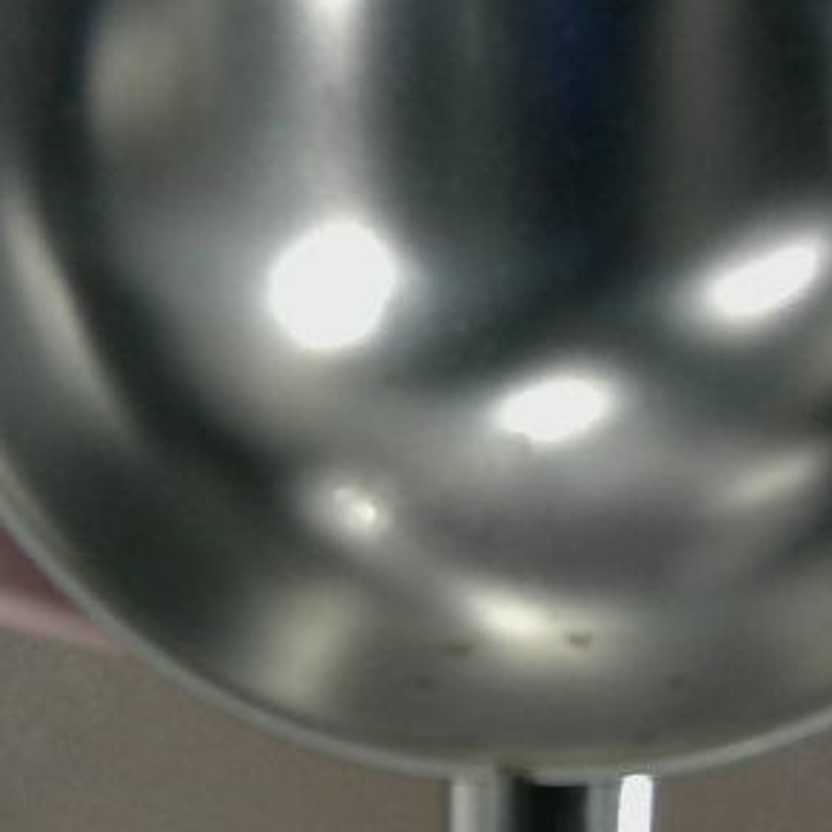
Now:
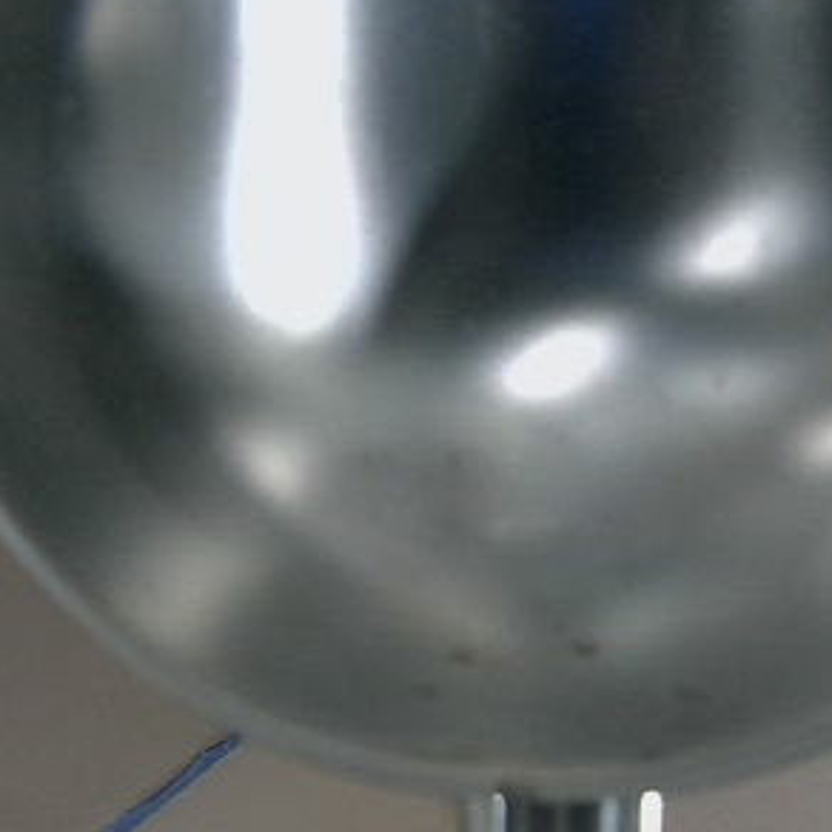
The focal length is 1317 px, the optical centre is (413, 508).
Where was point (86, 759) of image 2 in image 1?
out of view
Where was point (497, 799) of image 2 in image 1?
moved
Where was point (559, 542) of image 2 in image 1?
moved
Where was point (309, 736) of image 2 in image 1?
moved
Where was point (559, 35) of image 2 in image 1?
moved
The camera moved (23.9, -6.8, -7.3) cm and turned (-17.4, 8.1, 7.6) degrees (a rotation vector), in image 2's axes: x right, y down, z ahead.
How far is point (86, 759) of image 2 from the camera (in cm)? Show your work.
Same point in image 1: out of view, so can't triangulate
Estimated depth: about 45.2 cm
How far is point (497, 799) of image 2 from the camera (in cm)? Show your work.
Same point in image 1: it moved, so can't triangulate
Estimated depth: about 10.7 cm
